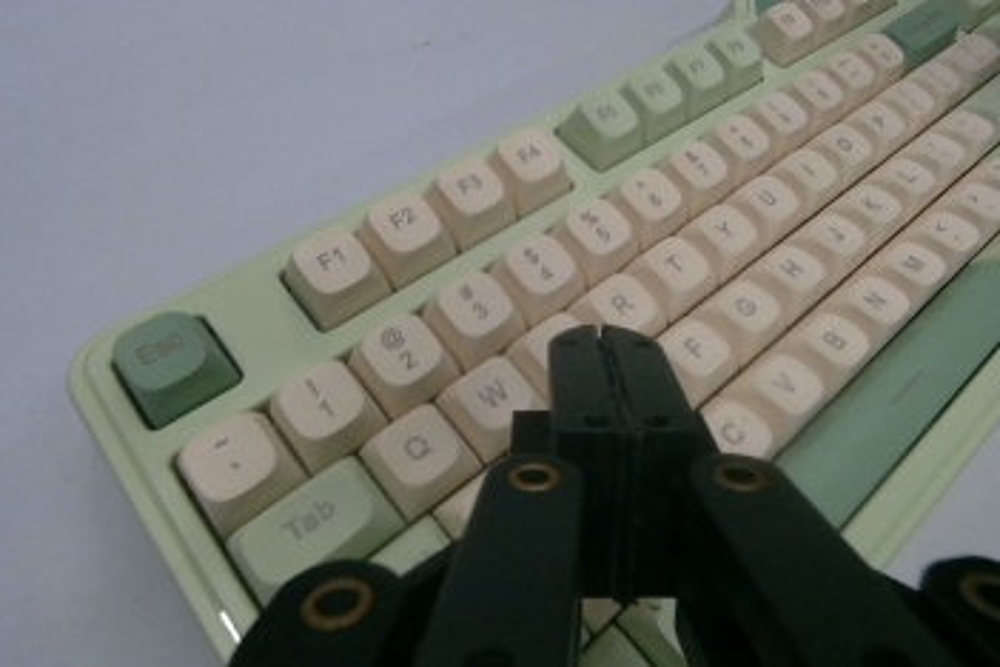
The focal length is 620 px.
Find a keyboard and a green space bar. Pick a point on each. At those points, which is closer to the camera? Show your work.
Keyboard: at (827, 203), depth ≈ 17.6 cm
Green space bar: at (853, 443), depth ≈ 13.1 cm
Depths: 13.1 < 17.6
Closer to the camera: green space bar
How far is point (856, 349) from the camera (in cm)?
14.2
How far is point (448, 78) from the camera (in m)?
0.234
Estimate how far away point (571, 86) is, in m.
0.236
